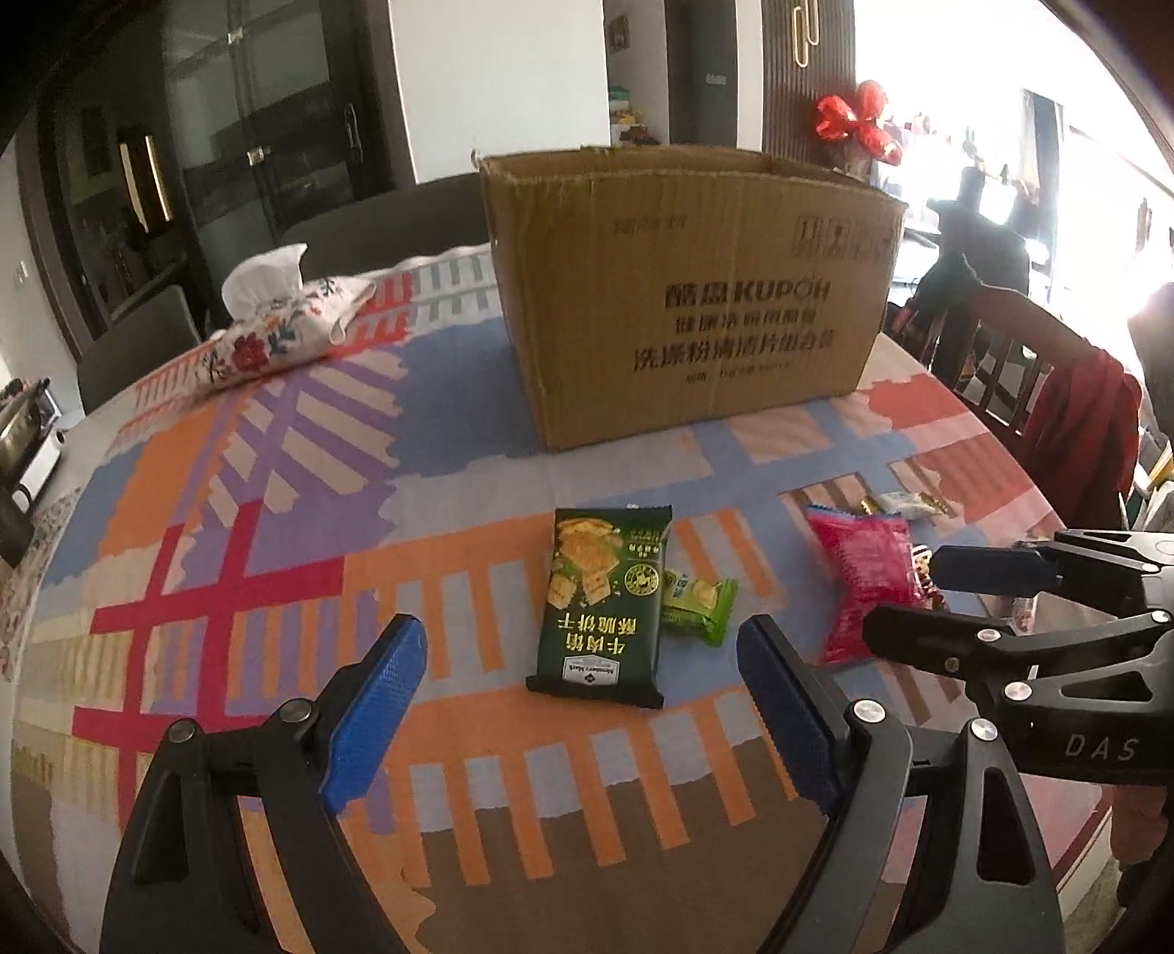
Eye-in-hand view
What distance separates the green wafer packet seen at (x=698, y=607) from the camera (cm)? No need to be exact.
Its depth is about 17cm.
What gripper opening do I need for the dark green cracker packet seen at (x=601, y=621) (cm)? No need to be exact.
Approximately 5cm.
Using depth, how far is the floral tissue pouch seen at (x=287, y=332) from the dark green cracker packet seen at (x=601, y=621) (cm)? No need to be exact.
Best guess: 39cm.
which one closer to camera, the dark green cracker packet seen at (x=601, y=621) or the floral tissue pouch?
The dark green cracker packet is closer.
